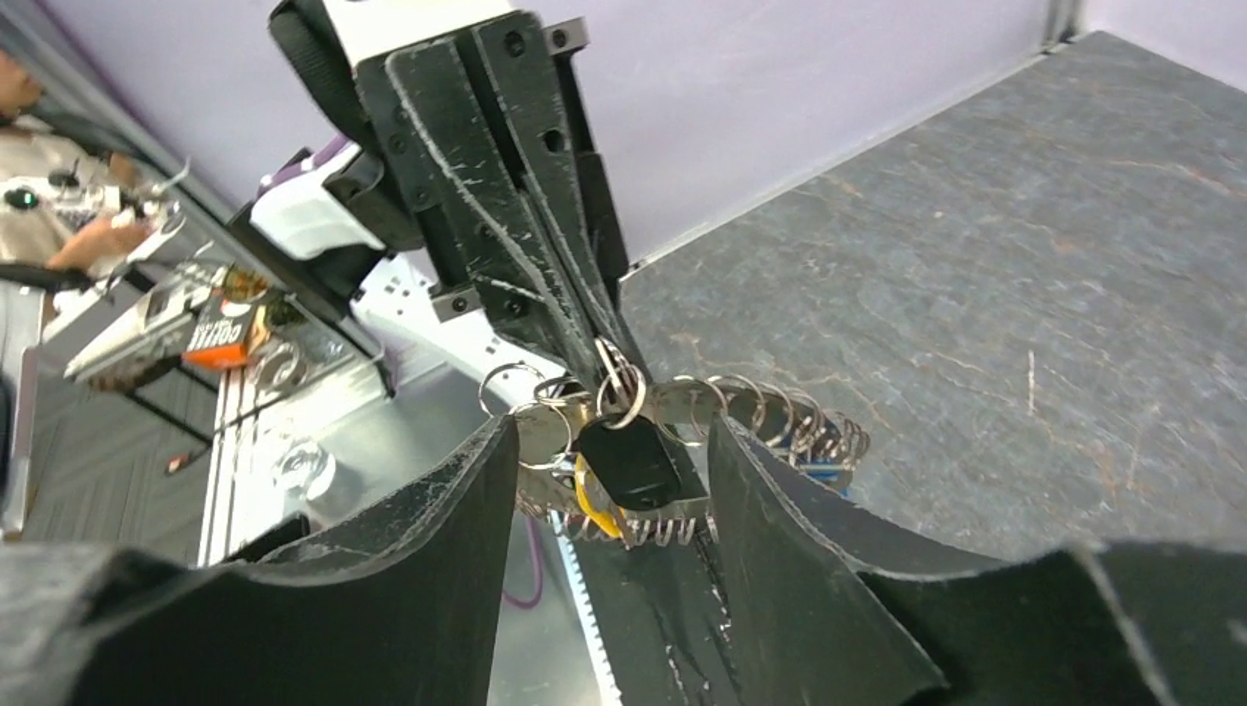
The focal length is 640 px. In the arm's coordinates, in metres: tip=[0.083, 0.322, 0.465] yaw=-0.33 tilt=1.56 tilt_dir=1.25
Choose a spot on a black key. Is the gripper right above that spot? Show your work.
Black key: at (625, 452)
Spot straight below the gripper: below the image
Error right in the image ≈ -0.008 m
Error up in the image ≈ 0.014 m
Image right, in the arm's axes = (cos(yaw), sin(yaw)) = (cos(-0.33), sin(-0.33)) = (0.946, -0.324)
Image up, in the arm's axes = (-sin(yaw), cos(yaw)) = (0.324, 0.946)
Move = error right × image right + error up × image up = -0.008 × (0.946, -0.324) + 0.014 × (0.324, 0.946) = (-0.003, 0.016) m
New position = tip + move = (0.083, 0.322) + (-0.003, 0.016) = (0.080, 0.338) m
Length of the move = √((-0.003)² + 0.016²) = 0.016 m
Lined up (within 0.02 m)? 0.016 < 0.02, so yes
